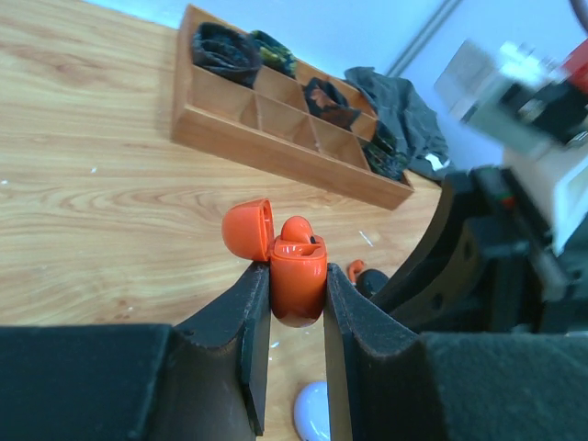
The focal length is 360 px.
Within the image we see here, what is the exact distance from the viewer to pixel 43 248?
0.25 m

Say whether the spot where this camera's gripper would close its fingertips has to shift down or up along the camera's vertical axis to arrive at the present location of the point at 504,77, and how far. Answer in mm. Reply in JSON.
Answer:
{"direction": "up", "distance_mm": 64}

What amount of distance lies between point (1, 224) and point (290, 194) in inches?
11.19

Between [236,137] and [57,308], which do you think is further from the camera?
[236,137]

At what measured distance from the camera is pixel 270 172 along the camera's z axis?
0.45 m

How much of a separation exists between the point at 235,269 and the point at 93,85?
0.25m

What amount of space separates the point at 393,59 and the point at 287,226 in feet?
3.00

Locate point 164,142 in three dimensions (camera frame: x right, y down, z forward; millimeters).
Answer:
(-144, -87, 383)

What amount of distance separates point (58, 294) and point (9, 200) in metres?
0.08

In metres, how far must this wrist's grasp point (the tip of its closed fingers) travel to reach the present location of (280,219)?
0.26

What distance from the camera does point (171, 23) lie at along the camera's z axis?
0.56 meters

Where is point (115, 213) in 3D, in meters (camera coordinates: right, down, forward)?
(-0.155, -0.009, 0.299)

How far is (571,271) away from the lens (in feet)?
0.43

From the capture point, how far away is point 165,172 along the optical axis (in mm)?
359

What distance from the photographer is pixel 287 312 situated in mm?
124

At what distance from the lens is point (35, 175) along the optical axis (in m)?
0.28

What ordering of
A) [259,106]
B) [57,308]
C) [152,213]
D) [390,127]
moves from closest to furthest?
[57,308], [152,213], [259,106], [390,127]

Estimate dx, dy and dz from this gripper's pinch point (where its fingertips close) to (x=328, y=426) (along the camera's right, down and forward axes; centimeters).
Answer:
(2.2, 13.2, 11.5)

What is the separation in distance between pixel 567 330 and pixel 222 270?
252mm

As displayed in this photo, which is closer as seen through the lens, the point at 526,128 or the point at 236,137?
the point at 526,128

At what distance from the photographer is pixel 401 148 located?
0.65 meters

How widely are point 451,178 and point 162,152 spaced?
0.981 ft

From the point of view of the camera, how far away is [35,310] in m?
0.23

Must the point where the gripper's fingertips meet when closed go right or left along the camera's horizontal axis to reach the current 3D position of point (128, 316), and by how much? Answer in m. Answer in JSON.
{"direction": "left", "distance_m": 0.122}

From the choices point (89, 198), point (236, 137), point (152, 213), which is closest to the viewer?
point (89, 198)

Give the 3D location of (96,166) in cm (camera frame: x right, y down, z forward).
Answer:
(-18.2, -5.1, 31.8)

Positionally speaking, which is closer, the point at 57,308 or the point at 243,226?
the point at 243,226
